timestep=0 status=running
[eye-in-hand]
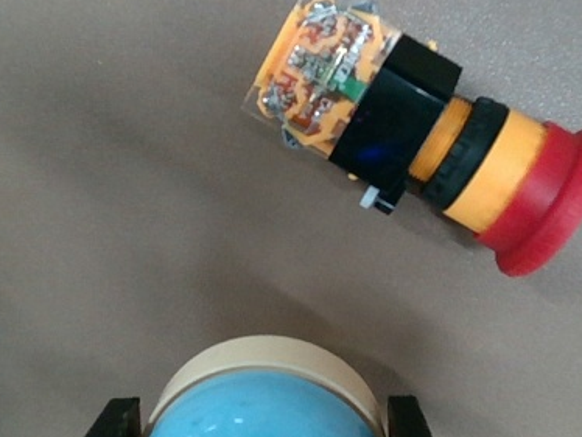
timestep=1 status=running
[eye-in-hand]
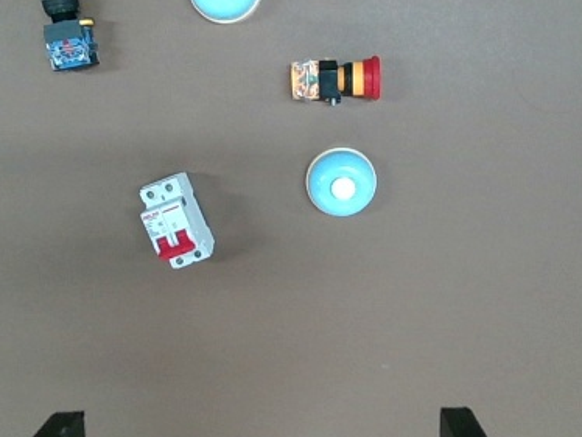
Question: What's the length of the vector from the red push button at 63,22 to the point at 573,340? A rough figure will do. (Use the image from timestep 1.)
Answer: 22 inches

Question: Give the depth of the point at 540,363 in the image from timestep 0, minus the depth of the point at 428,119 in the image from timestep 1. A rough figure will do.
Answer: -15 inches

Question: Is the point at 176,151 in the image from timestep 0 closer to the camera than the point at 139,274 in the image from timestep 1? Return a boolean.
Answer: True

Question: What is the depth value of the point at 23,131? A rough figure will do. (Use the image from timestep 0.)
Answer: 7 inches

